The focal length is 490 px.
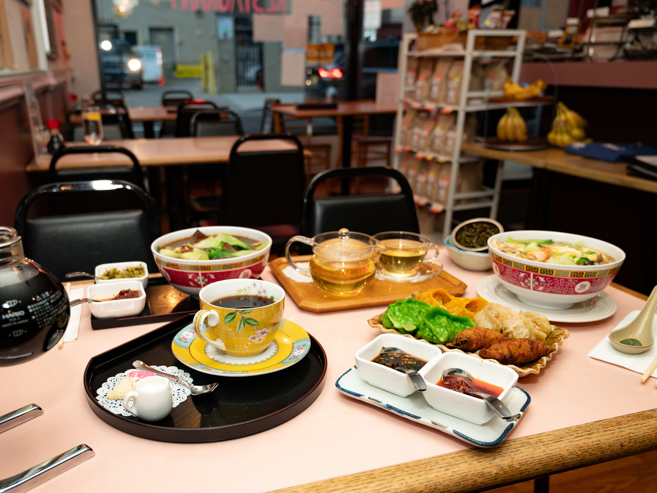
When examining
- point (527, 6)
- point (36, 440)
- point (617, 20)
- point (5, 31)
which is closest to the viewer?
point (36, 440)

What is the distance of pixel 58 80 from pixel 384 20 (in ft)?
11.4

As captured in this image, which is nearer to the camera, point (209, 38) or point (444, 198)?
point (444, 198)

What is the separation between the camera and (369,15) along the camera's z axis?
5617 millimetres

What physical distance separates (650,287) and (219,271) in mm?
2164

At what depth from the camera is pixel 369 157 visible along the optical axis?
593cm

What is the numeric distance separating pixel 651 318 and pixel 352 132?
487cm

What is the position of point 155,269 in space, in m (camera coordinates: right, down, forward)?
(-0.47, 0.06, 1.32)

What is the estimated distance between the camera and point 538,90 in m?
2.79

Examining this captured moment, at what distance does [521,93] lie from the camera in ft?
9.28

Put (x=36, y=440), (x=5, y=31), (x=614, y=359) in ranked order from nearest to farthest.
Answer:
(x=36, y=440)
(x=614, y=359)
(x=5, y=31)

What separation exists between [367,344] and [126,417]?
1.11 feet

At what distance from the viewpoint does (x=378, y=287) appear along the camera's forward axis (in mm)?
1050

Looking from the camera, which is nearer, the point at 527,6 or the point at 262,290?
the point at 262,290

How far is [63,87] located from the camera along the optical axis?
15.7 ft

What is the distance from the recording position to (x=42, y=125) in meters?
2.81

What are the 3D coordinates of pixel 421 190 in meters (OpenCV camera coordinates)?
(0.68, -0.41, 3.58)

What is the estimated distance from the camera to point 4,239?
51cm

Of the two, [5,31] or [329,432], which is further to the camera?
[5,31]

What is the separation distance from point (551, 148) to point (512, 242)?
238 centimetres

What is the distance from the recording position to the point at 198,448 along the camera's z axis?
1.92 ft

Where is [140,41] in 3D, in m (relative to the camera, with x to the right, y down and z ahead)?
(-1.98, -2.16, 5.16)

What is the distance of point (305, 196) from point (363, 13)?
4.86 meters
